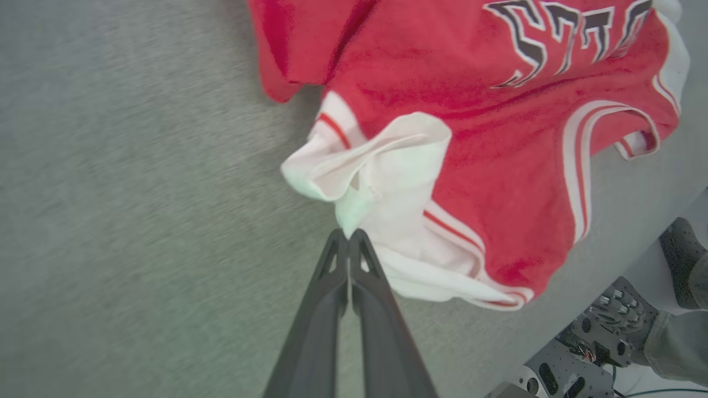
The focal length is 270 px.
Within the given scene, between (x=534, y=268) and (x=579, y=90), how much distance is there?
13.9cm

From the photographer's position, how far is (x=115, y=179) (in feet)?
0.431

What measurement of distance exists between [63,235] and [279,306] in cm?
10.9

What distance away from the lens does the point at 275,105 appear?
0.154 m

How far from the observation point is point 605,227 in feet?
0.714

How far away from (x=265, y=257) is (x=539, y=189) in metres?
0.184

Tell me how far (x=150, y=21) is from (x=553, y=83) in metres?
0.263

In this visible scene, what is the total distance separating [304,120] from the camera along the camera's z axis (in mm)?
157

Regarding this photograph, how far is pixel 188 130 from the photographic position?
142 mm

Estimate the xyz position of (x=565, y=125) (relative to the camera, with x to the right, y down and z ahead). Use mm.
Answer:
(154, -47, 192)

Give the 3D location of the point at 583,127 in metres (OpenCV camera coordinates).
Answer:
(0.168, -0.046, 0.192)

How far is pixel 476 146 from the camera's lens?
0.584ft

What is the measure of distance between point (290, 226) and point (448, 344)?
4.96 inches

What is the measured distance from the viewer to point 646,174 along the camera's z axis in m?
0.239

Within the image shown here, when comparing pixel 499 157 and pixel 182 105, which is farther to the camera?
pixel 499 157

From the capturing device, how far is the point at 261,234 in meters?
0.145

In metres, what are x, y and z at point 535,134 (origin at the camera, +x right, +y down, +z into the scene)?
(0.128, -0.039, 0.188)

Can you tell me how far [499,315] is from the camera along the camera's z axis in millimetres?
183

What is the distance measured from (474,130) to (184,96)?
17.4 cm

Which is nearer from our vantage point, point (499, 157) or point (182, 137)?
point (182, 137)
